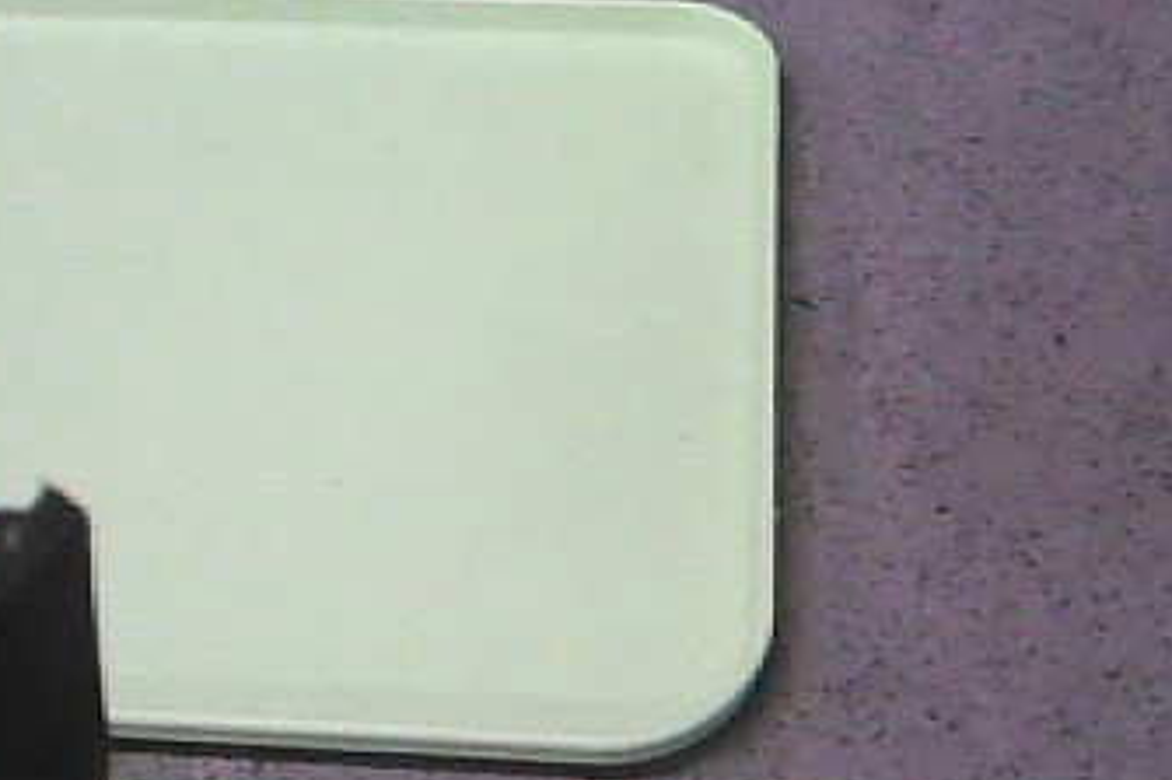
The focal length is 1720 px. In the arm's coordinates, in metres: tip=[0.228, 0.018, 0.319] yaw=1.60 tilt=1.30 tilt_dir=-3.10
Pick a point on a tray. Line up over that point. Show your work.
Tray: at (369, 295)
Where the gripper would land: below the image
Gap right in the image ~ -0.077 m
Gap up in the image ~ 0.261 m
Image right, in the arm's axes = (cos(yaw), sin(yaw)) = (cos(1.60), sin(1.60)) = (-0.029, 1.000)
Image up, in the arm's axes = (-sin(yaw), cos(yaw)) = (-1.000, -0.029)
Move = gap right * image right + gap up * image up = -0.077 * (-0.029, 1.000) + 0.261 * (-1.000, -0.029) = (-0.259, -0.085) m
Target = tip + move = (0.228, 0.018) + (-0.259, -0.085) = (-0.031, -0.067) m
Distance to move = sqrt((-0.259)**2 + (-0.085)**2) = 0.273 m
Already lined up (within 0.02 m)? 0.273 >= 0.02, so no
